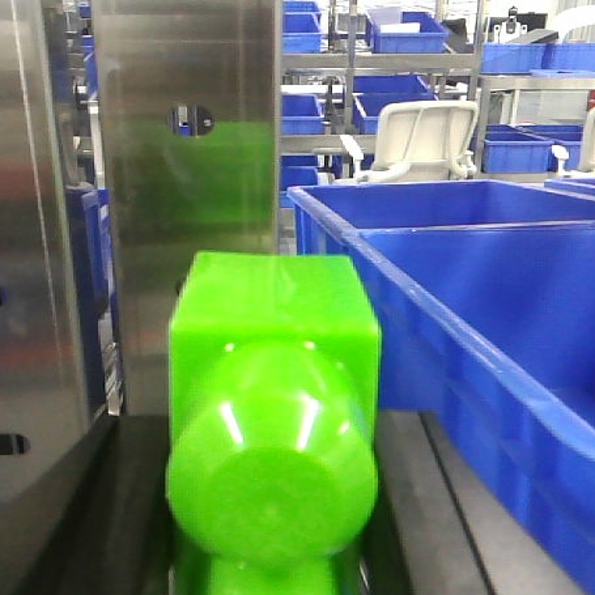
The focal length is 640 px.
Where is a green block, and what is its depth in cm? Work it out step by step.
Position in the image: (272, 366)
Edge pixels: (170, 432), (373, 436)
Size in the image = √((373 − 170)² + (436 − 432)²) = 203 px
Actual size ≈ 2.9 cm
Depth = focal length × actual size ÷ size in the image = 640 × 2.9 ÷ 203 = 9.1 cm
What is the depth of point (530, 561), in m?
0.076
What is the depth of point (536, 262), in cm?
62.2
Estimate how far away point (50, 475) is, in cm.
9.1
